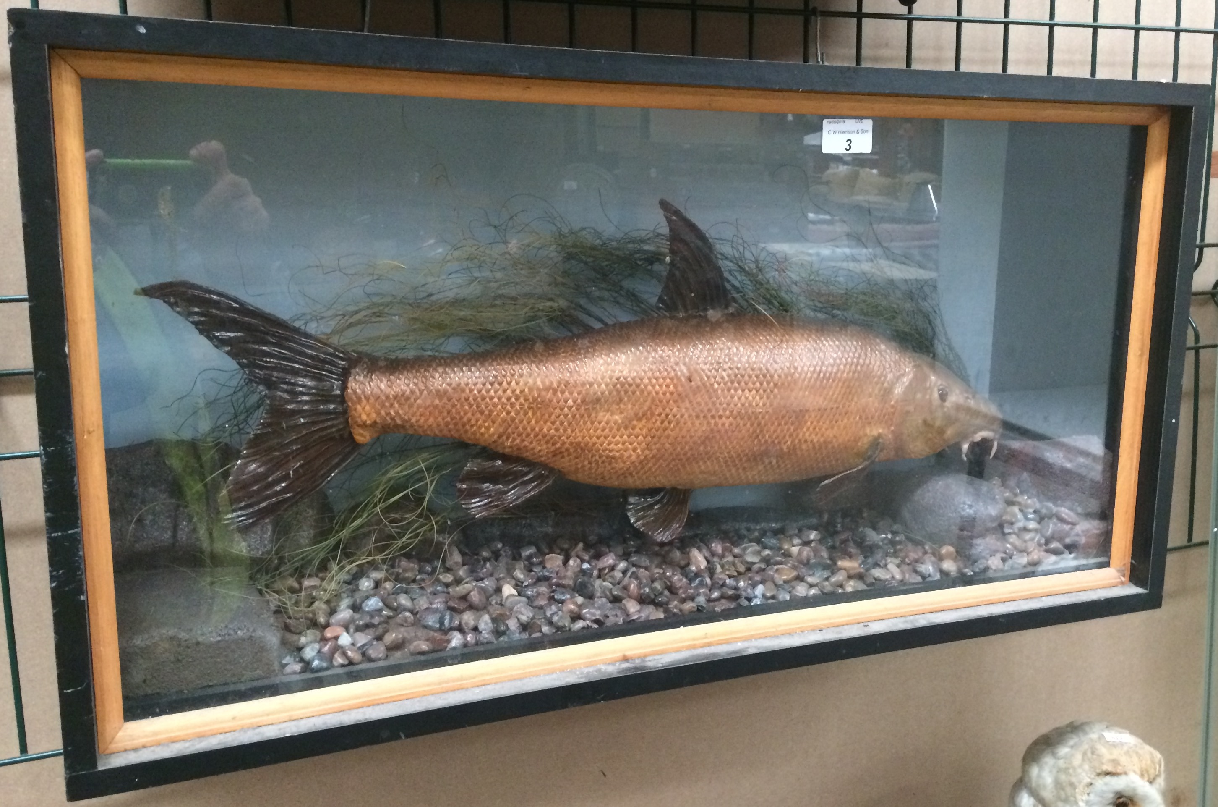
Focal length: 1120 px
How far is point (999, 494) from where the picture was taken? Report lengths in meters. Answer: 1.122
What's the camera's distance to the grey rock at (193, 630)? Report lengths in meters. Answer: 0.905
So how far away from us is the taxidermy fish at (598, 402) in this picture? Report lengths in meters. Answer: 0.988
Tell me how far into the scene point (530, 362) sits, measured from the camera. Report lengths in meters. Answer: 0.980
